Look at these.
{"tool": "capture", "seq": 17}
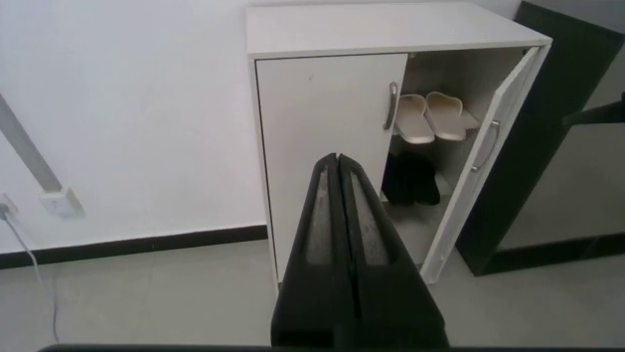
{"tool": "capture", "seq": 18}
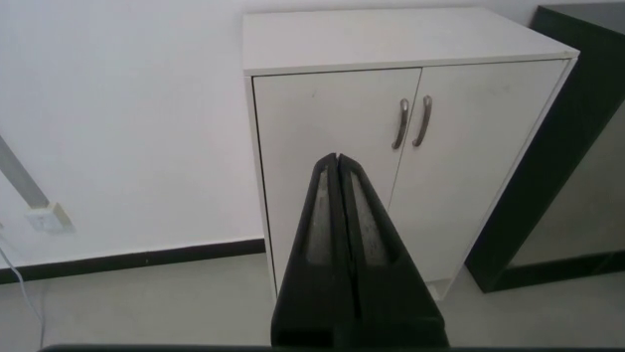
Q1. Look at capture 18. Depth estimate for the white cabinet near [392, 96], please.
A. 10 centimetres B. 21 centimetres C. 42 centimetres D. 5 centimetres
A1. C

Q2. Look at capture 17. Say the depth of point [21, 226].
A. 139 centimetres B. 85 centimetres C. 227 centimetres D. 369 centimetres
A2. B

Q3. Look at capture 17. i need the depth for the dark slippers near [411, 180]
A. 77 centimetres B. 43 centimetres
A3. A

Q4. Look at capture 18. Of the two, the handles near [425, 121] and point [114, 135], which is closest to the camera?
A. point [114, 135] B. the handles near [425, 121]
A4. B

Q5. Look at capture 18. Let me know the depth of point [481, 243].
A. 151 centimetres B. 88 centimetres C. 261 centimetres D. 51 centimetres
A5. B

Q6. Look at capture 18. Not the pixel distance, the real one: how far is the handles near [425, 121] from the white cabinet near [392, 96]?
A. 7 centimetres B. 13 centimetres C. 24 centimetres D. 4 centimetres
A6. A

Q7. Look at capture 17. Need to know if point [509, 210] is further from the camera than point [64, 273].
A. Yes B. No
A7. B

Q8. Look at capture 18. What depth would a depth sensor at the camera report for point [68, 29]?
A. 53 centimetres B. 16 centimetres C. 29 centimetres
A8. A

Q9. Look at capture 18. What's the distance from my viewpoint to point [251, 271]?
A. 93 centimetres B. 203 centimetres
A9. A

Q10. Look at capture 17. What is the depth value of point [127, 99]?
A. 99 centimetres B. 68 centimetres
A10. B

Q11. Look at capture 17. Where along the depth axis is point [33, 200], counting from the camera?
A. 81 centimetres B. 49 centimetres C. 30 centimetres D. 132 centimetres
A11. A

